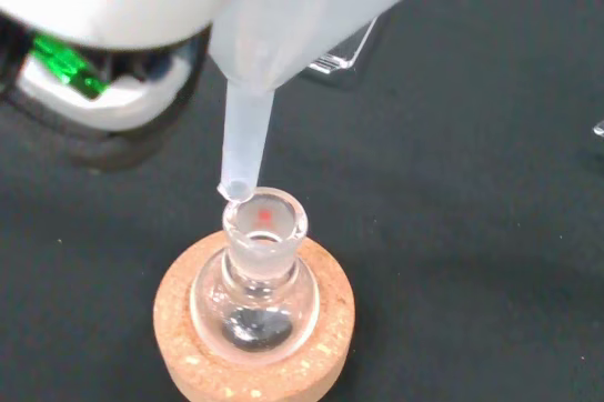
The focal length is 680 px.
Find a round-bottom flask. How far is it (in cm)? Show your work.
Location: (255, 293)
Edges: (213, 257), (318, 302)
Span in pixels = sqrt((318 - 213)^2 + (302 - 257)^2) = 114 px
True span ≈ 4.4 cm
Distance from the camera = focal length * true span / span in pixels = 680 * 4.4 / 114 = 26.2 cm
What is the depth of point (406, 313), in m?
0.307
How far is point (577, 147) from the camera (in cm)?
36.8
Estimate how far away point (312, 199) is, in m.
0.332
